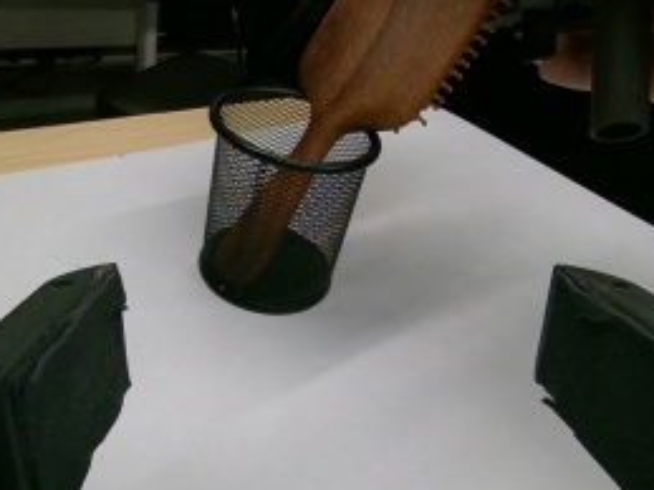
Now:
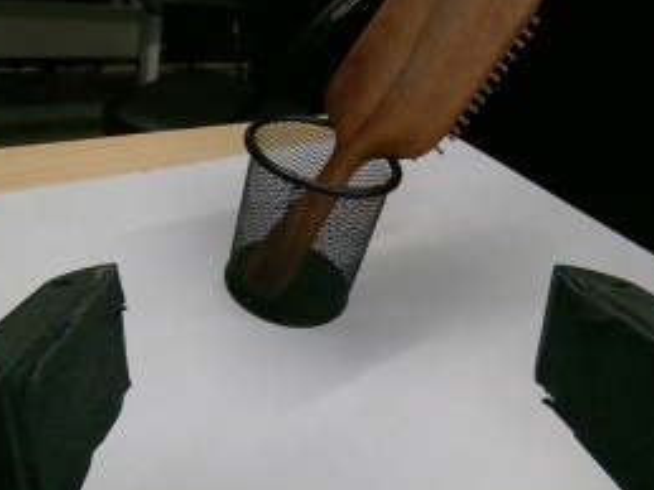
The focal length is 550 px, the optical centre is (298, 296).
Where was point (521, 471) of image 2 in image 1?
[513, 462]
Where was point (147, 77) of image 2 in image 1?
[144, 64]
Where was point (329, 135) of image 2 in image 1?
[305, 108]
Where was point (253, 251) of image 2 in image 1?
[227, 234]
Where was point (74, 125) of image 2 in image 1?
[73, 116]
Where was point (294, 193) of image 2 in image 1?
[266, 170]
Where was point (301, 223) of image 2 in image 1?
[276, 202]
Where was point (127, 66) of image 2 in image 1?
[126, 56]
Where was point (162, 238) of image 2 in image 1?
[136, 224]
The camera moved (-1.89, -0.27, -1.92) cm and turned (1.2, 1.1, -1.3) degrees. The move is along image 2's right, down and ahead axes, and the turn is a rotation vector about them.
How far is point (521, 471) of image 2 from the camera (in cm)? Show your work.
In image 1: (513, 462)
Lens distortion: small
With the camera's turn undone = (513, 462) rotated by (-1.2, -1.1, 1.3) degrees = (498, 478)
Disparity in x = 498 - 521 = -23 px
Pixels from centre = 498 - 298 = 200 px
Depth = (focal length · move right - pixels from centre · move ahead) / disparity = (550 · (-1.89) - 200 · (-1.92)) / (-23) = (-1039.5 - (-384)) / (-23) = -655.5 / (-23) = 28.5 cm
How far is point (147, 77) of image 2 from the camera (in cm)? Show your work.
In image 1: (144, 64)
Lens distortion: small
With the camera's turn undone = (144, 64) rotated by (-1.2, -1.1, 1.3) degrees = (139, 73)
Disparity in x = 139 - 147 = -8 px, too small to triangulate
Depth ≈ 175.3 cm
